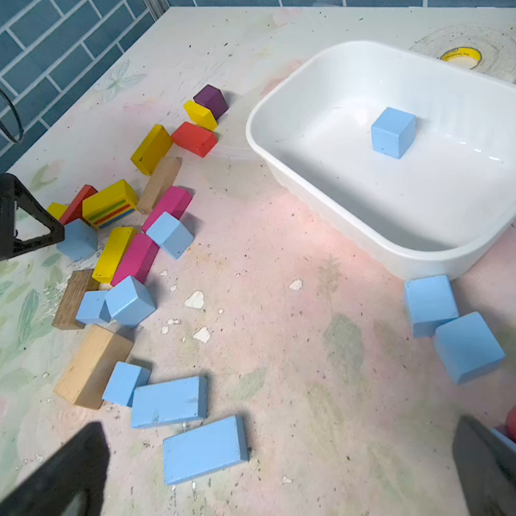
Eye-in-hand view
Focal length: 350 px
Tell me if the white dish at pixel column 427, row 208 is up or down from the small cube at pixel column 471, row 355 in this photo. up
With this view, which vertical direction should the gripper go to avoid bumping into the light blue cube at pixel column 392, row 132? down
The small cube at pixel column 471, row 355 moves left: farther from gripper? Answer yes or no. no
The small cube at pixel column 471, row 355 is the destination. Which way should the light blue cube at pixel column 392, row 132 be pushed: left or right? right
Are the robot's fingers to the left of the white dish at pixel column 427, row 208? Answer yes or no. yes
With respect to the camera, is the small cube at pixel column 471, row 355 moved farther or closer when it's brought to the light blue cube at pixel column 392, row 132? farther
